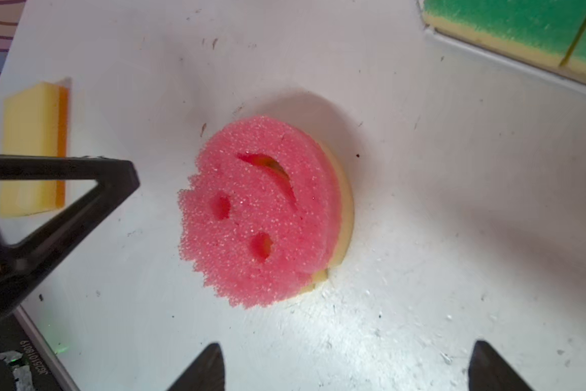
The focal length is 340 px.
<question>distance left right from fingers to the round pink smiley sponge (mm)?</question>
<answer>Left: 44 mm</answer>
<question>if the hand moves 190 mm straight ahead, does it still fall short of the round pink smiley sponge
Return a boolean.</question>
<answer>False</answer>
